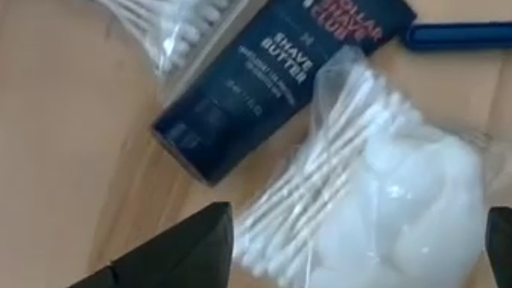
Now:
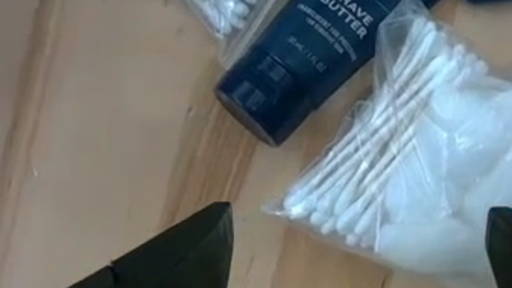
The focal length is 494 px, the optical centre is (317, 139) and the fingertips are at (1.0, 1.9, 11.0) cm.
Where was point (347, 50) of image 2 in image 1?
[284, 95]
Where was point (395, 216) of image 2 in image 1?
[327, 260]
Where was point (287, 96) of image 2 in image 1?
[222, 137]
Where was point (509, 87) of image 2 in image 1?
[441, 136]
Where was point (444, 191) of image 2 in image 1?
[374, 238]
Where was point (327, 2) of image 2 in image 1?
[268, 46]
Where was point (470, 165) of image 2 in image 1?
[399, 214]
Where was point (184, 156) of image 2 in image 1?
[116, 195]
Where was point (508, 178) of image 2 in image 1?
[435, 227]
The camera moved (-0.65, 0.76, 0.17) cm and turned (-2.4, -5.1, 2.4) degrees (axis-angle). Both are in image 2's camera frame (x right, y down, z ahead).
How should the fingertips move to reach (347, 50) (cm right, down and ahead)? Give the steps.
Match in image 1: (284, 95)
Lens distortion: small
With the camera's turn undone = (284, 95) rotated by (2.4, 5.1, -2.4) degrees = (326, 75)
Shift in y = 75 - 50 = 25 px
Pixels from centre = 75 - 139 = -64 px
Depth = (focal length * move down - pixels from centre * move ahead) / shift = (494 * 0.76 - (-64) * 0.17) / 25 = (375.44 - (-10.88)) / 25 = 386.32 / 25 = 15.5 cm
Right of the camera = (x - centre x) * depth / focal length = (347 - 317) * 15.5 / 494 = 0.9 cm
Down from the camera = (y - centre y) * depth / focal length = (50 - 139) * 15.5 / 494 = -2.8 cm
From the fingertips = (right, down, depth) - fingertips = (0.9, -2.8, 15.5) - (1.0, 1.9, 11.0) = (-0.1, -4.7, 4.5) cm
Between the fingers? no
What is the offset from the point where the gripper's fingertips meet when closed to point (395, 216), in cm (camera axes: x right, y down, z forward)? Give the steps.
Match in image 1: (327, 260)
Lens distortion: small
With the camera's turn undone = (327, 260) rotated by (2.4, 5.1, -2.4) degrees = (376, 238)
Shift in y = 238 - 216 = 22 px
Pixels from centre = 238 - 139 = 99 px
Depth = (focal length * move down - pixels from centre * move ahead) / shift = (494 * 0.76 - 99 * 0.17) / 22 = (375.44 - 16.83) / 22 = 358.61 / 22 = 16.3 cm
Right of the camera = (x - centre x) * depth / focal length = (395 - 317) * 16.3 / 494 = 2.6 cm
Down from the camera = (y - centre y) * depth / focal length = (216 - 139) * 16.3 / 494 = 2.5 cm
From the fingertips = (right, down, depth) - fingertips = (2.6, 2.5, 16.3) - (1.0, 1.9, 11.0) = (1.6, 0.6, 5.3) cm
Between the fingers? no
